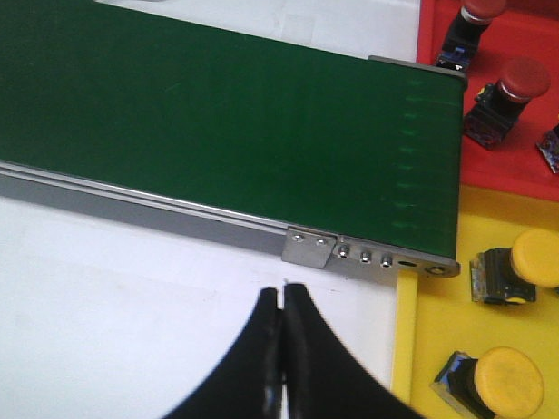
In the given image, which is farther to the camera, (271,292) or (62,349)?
(62,349)

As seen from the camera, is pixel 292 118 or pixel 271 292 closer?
pixel 271 292

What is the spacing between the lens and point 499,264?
0.317 metres

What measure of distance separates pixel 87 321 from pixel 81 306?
13 mm

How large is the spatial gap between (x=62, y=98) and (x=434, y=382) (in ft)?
1.064

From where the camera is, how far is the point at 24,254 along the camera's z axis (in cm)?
34.2

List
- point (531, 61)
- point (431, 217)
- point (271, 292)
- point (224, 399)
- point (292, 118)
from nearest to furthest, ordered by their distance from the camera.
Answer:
point (224, 399)
point (271, 292)
point (431, 217)
point (292, 118)
point (531, 61)

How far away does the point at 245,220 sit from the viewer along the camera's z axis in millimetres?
295

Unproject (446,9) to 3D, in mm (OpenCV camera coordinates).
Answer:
(176, -210, 469)

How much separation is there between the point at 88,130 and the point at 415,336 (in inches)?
10.82

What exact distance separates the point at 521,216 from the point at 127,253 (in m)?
0.316

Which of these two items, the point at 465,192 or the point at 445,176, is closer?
the point at 445,176

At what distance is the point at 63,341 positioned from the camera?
31.9cm

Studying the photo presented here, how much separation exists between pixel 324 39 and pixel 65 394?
0.375 metres

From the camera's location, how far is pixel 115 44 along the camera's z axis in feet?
1.104

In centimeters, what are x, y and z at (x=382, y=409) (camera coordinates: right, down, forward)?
(1.5, 2.8, 6.4)

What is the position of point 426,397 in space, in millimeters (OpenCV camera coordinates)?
(103, 131, 318)

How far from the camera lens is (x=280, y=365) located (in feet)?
0.287

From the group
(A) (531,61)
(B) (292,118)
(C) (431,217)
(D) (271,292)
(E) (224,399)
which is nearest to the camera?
(E) (224,399)

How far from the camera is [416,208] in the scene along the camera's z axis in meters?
0.299

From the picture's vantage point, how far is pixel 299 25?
1.475ft

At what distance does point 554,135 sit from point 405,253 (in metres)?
0.203

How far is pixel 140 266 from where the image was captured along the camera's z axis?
343 mm
